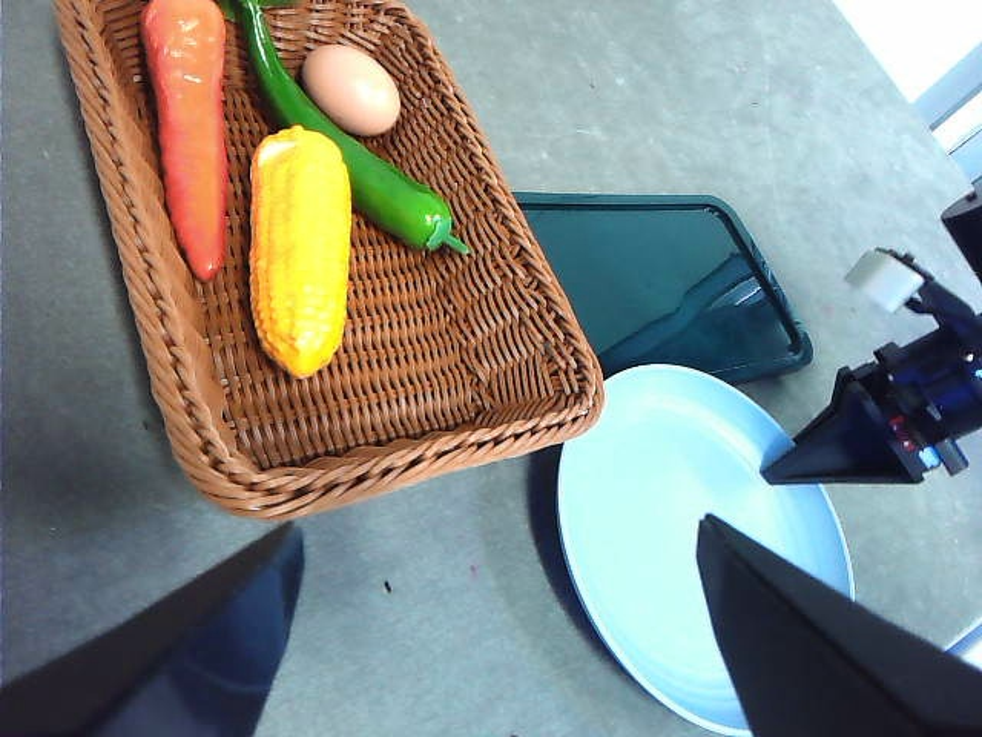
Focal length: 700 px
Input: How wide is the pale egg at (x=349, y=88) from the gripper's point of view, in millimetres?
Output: Somewhere near 42 mm.
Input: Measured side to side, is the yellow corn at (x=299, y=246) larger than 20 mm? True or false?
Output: True
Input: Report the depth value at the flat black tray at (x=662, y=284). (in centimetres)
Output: 50.7 cm, roughly.
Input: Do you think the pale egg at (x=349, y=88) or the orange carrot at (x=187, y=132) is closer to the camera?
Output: The orange carrot is closer.
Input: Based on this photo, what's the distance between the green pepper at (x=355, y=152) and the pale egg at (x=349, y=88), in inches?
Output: Roughly 1.6 in.
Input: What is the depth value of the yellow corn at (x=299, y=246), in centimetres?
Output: Maybe 30.6 cm.
